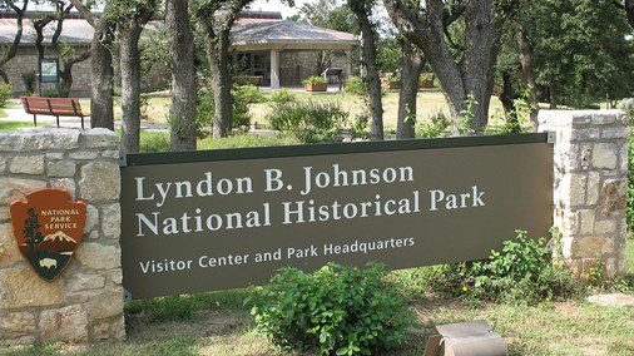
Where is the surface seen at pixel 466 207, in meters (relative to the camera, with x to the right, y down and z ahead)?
(1.14, 0.22, 6.38)

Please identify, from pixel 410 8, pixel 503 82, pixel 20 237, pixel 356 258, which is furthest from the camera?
pixel 503 82

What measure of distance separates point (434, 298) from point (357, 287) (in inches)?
59.4

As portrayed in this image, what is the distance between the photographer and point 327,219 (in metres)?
5.92

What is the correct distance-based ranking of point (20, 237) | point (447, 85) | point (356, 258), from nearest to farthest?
point (20, 237) → point (356, 258) → point (447, 85)

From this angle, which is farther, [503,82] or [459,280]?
[503,82]

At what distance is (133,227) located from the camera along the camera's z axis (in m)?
5.40

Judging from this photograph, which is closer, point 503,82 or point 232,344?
point 232,344

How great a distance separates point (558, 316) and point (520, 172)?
122 cm

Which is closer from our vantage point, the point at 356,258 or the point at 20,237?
the point at 20,237

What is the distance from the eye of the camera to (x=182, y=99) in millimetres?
12270

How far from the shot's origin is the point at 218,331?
5532 millimetres

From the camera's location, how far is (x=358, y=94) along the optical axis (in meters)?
33.0

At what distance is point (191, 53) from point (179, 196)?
6.92m

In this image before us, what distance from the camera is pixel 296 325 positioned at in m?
5.02

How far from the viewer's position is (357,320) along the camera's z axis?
4.93 metres

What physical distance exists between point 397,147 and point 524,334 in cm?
159

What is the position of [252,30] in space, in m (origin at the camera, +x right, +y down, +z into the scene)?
(-3.12, -7.11, 40.61)

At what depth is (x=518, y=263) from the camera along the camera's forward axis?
6285 millimetres

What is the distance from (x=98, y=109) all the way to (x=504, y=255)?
10.2 meters

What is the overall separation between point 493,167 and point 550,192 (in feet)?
1.82

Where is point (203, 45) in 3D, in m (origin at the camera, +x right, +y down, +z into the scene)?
(-2.79, -3.26, 20.71)

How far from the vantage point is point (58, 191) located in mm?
4997
